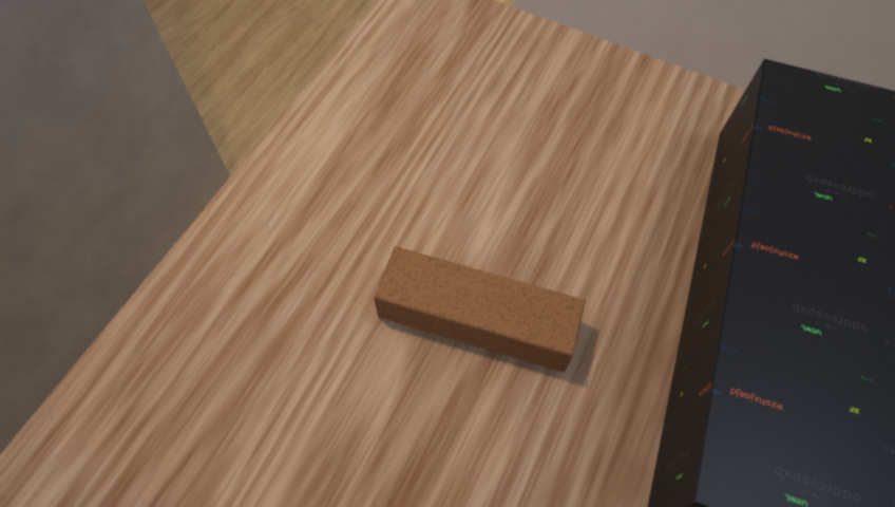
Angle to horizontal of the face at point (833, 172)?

0°

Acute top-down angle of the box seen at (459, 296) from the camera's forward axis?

73°

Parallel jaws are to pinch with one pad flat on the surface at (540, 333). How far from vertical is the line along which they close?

0°

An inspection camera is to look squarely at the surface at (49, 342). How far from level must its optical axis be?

0°

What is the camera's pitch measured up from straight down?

29°

